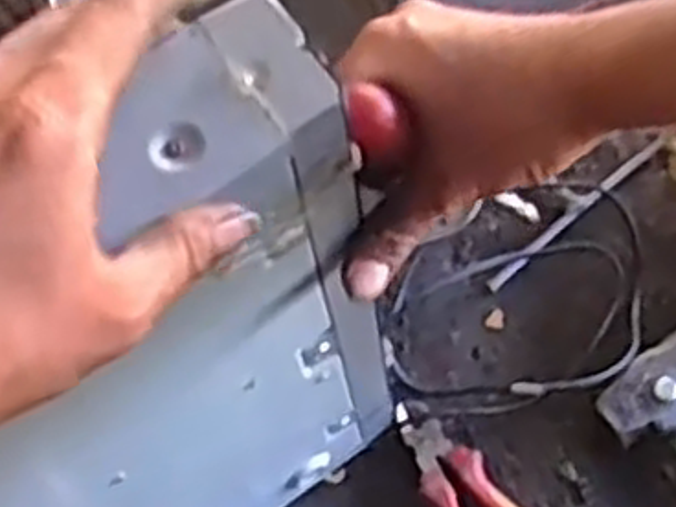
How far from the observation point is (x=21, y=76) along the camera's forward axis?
352 millimetres

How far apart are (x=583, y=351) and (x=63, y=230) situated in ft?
1.73

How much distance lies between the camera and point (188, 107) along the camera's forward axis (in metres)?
0.42

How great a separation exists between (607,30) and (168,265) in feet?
0.60

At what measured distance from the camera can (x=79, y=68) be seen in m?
0.35

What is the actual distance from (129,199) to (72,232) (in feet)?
0.19

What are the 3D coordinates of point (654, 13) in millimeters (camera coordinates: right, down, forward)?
(113, -85, 437)

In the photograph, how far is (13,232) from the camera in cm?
33.9

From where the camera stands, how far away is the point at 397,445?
31.24 inches

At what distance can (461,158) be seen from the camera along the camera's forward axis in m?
0.48

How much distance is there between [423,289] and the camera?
844mm

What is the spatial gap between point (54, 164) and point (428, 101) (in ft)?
0.58

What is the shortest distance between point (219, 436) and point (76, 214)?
45.6 cm

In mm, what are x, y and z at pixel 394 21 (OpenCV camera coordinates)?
(22, -91, 487)

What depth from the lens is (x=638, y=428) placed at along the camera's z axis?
749 mm

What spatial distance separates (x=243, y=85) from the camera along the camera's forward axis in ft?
1.36

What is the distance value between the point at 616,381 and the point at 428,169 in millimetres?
333

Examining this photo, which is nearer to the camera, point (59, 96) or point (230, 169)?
point (59, 96)

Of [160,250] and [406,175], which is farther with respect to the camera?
[406,175]

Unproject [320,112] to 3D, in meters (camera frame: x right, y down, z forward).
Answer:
(-0.006, -0.046, 0.415)

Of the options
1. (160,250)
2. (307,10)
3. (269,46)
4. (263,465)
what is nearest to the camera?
(160,250)

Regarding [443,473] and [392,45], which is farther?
[443,473]

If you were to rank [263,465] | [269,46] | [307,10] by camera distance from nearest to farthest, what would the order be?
[269,46], [263,465], [307,10]
